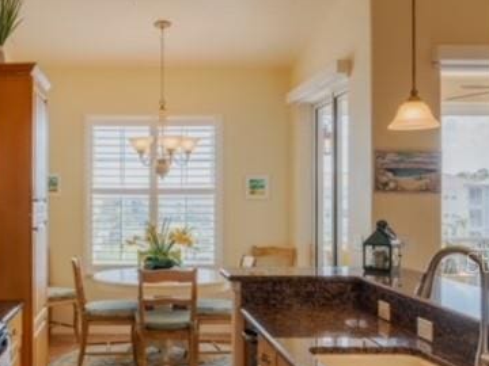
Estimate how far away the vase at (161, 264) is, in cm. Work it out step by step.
Edge pixels: (143, 262), (177, 265)
Physical size ≈ 29.2 cm
Apparent size = √((177 - 143)² + (265 - 262)²) = 34 px
Focal length ≈ 610 px
Depth = focal length × physical size / apparent size = 610 × 29.2 / 34 = 523.9 cm
